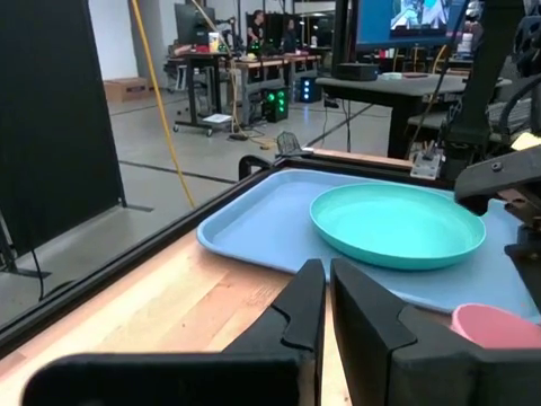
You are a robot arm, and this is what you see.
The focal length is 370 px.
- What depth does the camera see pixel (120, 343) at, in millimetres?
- ~359 millimetres
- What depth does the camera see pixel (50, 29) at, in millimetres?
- ~1975 millimetres
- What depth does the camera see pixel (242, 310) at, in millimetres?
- ~398 millimetres
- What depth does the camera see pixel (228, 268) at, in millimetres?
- ~472 millimetres
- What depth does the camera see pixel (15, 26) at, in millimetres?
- ~1819 millimetres
